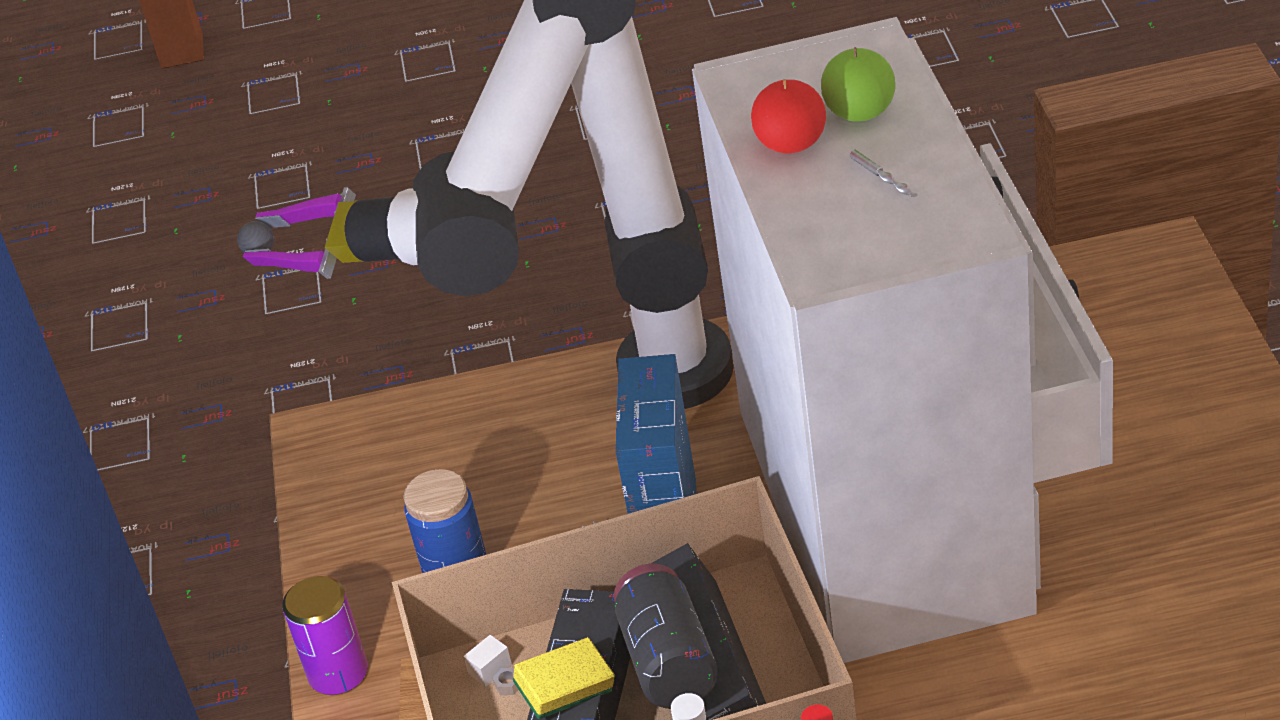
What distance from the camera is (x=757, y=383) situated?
2466 mm

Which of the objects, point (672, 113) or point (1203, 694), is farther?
point (672, 113)

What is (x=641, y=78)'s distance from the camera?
2455 millimetres

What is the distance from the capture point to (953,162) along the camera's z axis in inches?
86.77

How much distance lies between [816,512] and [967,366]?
0.710ft

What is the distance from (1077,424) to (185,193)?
2.840 metres

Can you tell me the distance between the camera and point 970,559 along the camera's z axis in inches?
92.13

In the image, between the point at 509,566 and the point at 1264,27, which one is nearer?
the point at 509,566

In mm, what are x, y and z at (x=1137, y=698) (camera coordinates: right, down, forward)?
(497, 338, 2319)

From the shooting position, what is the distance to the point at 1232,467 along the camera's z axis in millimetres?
2533

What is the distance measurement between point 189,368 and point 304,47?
103.2cm

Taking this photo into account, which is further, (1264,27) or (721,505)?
(1264,27)

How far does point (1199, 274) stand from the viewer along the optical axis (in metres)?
2.771

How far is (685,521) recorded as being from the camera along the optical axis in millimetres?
2454

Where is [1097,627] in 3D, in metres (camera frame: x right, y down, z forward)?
(0.471, 0.276, 2.393)

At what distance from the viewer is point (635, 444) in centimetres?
239.8

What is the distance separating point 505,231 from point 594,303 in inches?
77.38

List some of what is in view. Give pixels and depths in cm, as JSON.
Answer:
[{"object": "block", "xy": [487, 660], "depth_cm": 242.5}]
